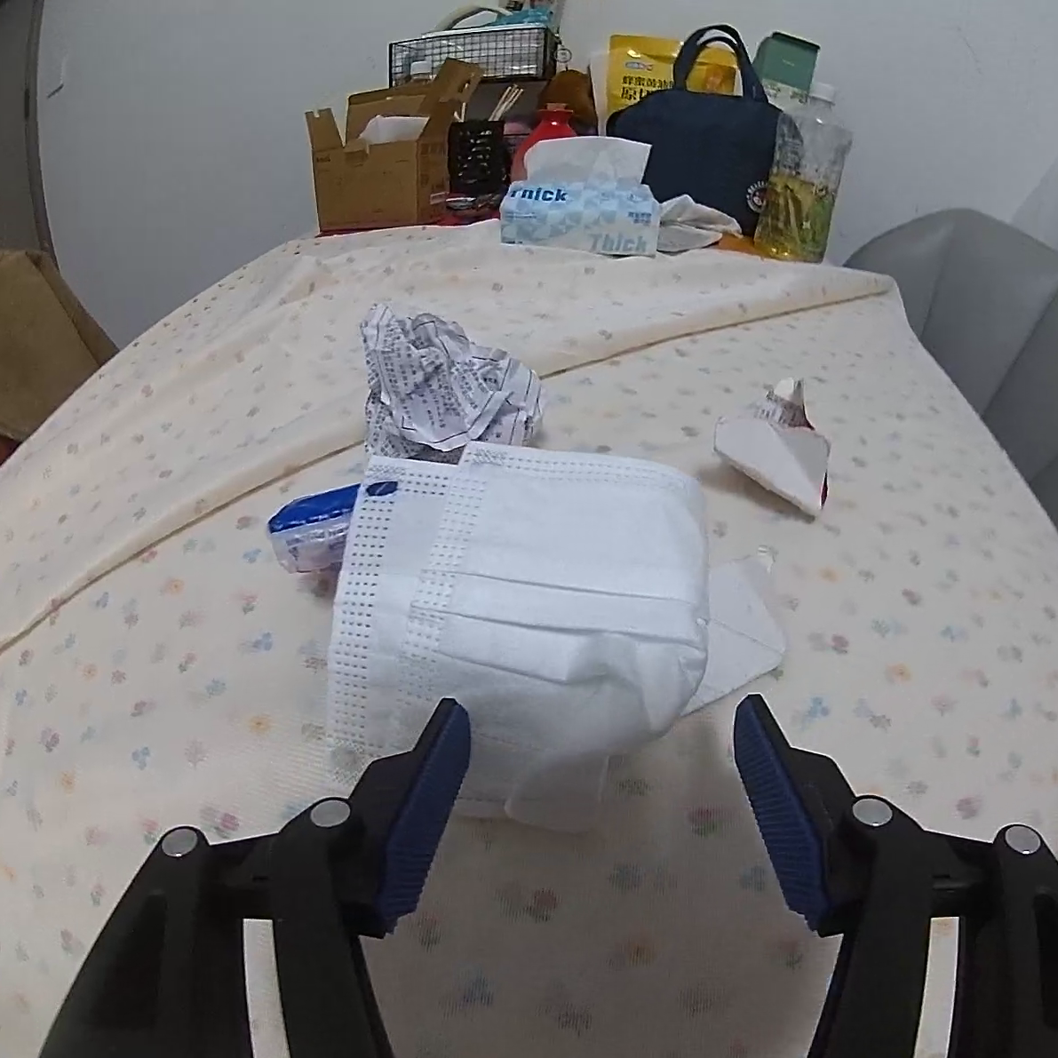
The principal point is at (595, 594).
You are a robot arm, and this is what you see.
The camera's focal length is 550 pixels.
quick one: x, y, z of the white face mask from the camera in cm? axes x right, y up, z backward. (-1.5, -0.4, -12.1)
